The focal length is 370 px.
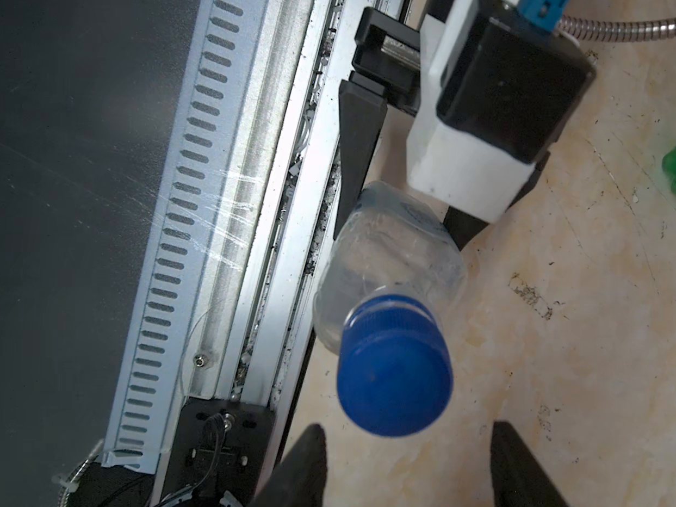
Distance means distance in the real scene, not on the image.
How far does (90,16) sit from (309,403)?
30.6 centimetres

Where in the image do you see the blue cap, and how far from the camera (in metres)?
[395, 369], 0.095 metres

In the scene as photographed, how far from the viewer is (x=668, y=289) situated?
30.8cm

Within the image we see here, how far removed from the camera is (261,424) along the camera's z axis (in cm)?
33.4

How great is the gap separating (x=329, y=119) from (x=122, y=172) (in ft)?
0.49

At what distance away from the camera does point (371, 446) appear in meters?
0.34

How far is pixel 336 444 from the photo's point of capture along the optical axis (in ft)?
1.12

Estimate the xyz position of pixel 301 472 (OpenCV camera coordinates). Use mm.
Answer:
(-7, 42, 80)

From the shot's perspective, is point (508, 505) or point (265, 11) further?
point (265, 11)

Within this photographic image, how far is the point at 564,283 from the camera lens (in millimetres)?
307

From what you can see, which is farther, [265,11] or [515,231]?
[515,231]

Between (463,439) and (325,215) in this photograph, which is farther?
(463,439)

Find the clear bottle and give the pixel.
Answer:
(392, 261)

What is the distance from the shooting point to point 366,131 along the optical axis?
0.16 metres

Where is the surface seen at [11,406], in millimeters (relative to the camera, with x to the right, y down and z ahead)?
(-239, 106, 333)

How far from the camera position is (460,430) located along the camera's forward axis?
33.9 cm

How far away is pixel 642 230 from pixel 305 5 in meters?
0.34

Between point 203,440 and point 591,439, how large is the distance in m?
0.37

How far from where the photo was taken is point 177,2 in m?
0.27
